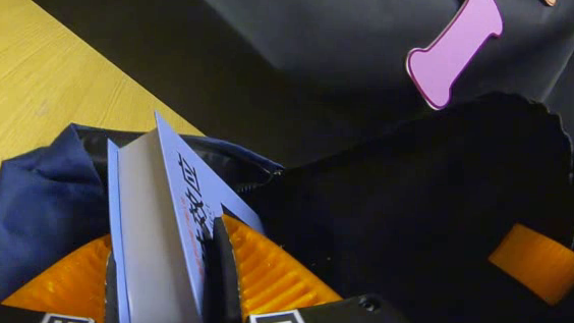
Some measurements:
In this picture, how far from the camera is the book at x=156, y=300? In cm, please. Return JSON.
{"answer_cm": 9.8}
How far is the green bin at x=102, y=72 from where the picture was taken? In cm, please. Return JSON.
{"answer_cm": null}
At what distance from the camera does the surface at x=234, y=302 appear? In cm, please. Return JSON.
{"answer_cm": 9.4}
